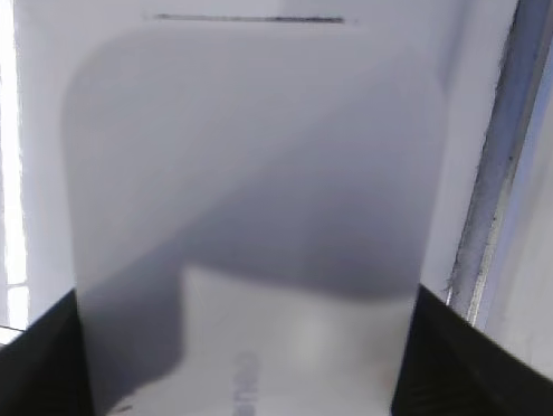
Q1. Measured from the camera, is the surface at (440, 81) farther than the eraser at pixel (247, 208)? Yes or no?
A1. Yes.

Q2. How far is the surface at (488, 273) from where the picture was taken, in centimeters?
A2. Looks like 24.1 centimeters.

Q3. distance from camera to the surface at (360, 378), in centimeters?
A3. Somewhere near 10.6 centimeters.

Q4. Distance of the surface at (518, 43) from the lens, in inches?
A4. That's 8.2 inches.

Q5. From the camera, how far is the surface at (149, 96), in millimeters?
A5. Somewhere near 83 millimeters.

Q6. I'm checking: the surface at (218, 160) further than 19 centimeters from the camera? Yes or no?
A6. No.

